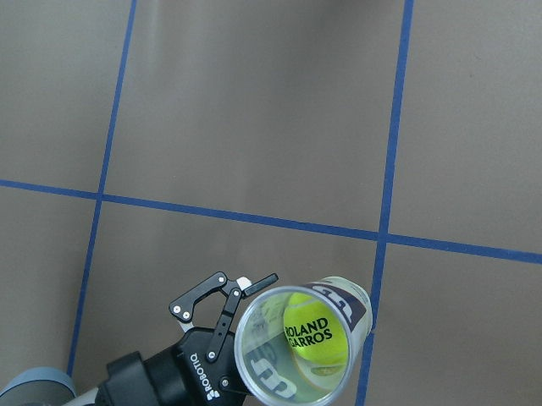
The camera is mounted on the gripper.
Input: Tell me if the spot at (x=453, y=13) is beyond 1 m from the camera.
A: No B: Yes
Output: A
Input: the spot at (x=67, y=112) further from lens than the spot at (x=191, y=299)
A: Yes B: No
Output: A
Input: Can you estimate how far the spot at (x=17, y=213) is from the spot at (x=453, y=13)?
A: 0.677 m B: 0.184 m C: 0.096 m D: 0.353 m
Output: A
